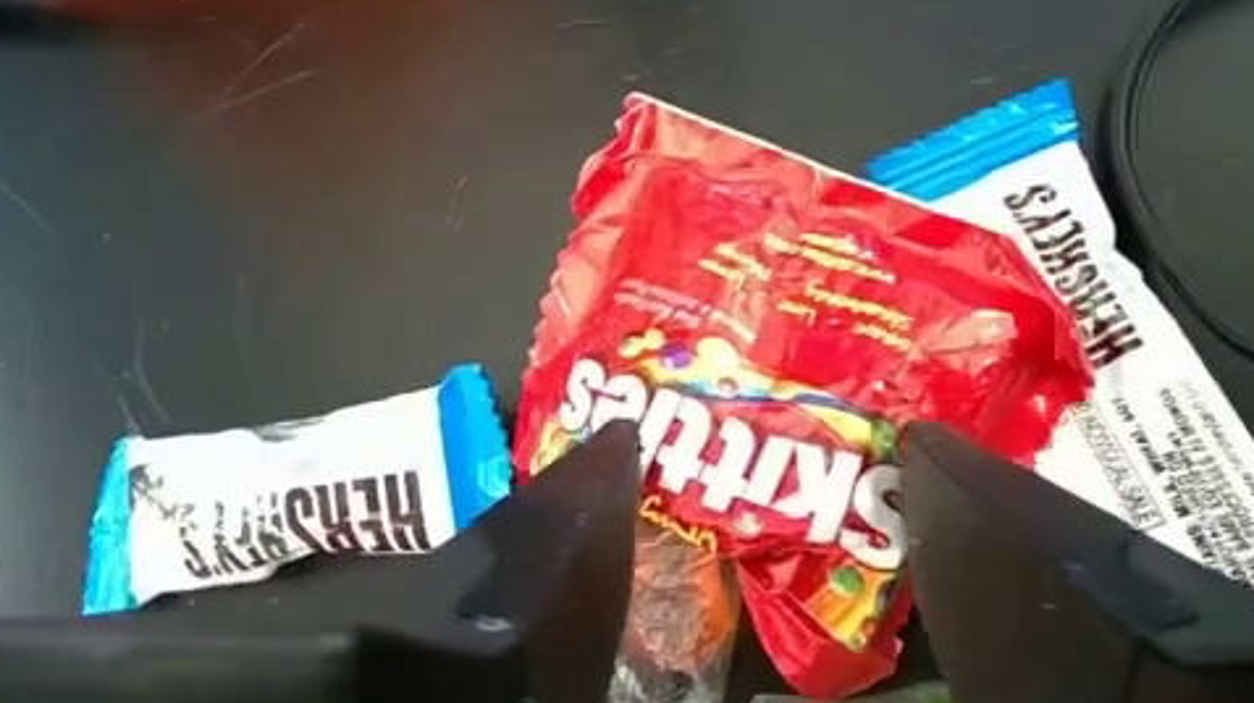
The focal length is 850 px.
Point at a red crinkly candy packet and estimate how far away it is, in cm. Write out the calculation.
Pixel: (780, 316)
Endpoints: (664, 523), (891, 195)
Apparent span = √((891 − 664)² + (523 − 195)²) = 399 px
Actual span ≈ 5.4 cm
Distance from the camera = focal length × actual span ÷ apparent span = 850 × 5.4 ÷ 399 = 11.5 cm
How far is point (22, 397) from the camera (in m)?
0.186
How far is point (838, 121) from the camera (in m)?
0.156
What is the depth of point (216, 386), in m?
0.174
